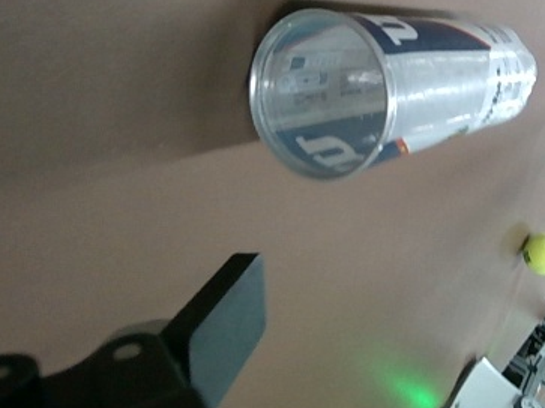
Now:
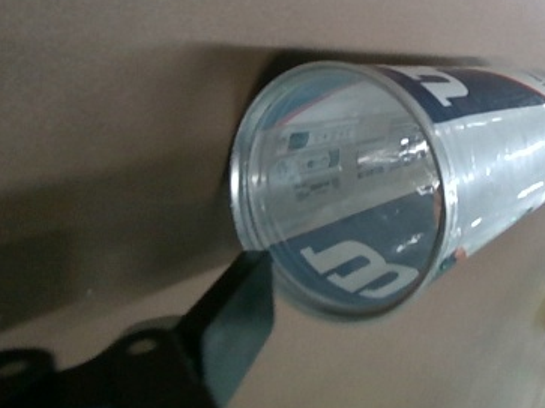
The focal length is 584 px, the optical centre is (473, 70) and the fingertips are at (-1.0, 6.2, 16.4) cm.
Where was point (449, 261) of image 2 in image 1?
[388, 151]
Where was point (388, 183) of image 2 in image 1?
[363, 101]
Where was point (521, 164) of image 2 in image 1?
[455, 94]
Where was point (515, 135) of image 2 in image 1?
[453, 72]
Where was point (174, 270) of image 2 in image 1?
[212, 140]
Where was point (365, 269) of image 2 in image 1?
[339, 155]
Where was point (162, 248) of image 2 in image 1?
[205, 124]
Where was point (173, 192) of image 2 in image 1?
[213, 88]
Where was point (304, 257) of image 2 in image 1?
[297, 142]
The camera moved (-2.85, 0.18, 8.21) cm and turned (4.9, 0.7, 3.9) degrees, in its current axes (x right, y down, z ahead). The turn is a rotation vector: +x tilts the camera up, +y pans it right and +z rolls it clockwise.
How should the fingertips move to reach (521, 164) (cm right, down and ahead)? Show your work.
Match in image 1: (455, 94)
Lens distortion: small
With the camera's turn undone = (455, 94) rotated by (-4.9, -0.7, -3.9) degrees = (451, 146)
Disparity in x = 451 - 521 = -70 px
Pixels from centre = 451 - 473 = -22 px
Depth = (focal length * move right - pixels from centre * move ahead) / disparity = (584 * (-2.85) - (-22) * 8.21) / (-70) = (-1664.4 - (-180.62)) / (-70) = -1483.78 / (-70) = 21.2 cm
Right of the camera = (x - centre x) * depth / focal length = (521 - 473) * 21.2 / 584 = 1.7 cm
Down from the camera = (y - centre y) * depth / focal length = (164 - 70) * 21.2 / 584 = 3.4 cm
Offset = (right, down, depth) - fingertips = (1.7, 3.4, 21.2) - (-1.0, 6.2, 16.4) = (2.7, -2.8, 4.8) cm
Is that point where the fingertips would close? no
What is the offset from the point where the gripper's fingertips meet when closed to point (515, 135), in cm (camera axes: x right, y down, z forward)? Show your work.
Match in image 1: (453, 72)
Lens distortion: small
With the camera's turn undone = (453, 72) rotated by (-4.9, -0.7, -3.9) degrees = (448, 124)
Disparity in x = 448 - 515 = -67 px
Pixels from centre = 448 - 473 = -25 px
Depth = (focal length * move right - pixels from centre * move ahead) / disparity = (584 * (-2.85) - (-25) * 8.21) / (-67) = (-1664.4 - (-205.25)) / (-67) = -1459.15 / (-67) = 21.8 cm
Right of the camera = (x - centre x) * depth / focal length = (515 - 473) * 21.8 / 584 = 1.6 cm
Down from the camera = (y - centre y) * depth / focal length = (135 - 70) * 21.8 / 584 = 2.4 cm
Offset = (right, down, depth) - fingertips = (1.6, 2.4, 21.8) - (-1.0, 6.2, 16.4) = (2.6, -3.8, 5.4) cm
Is that point where the fingertips would close? no
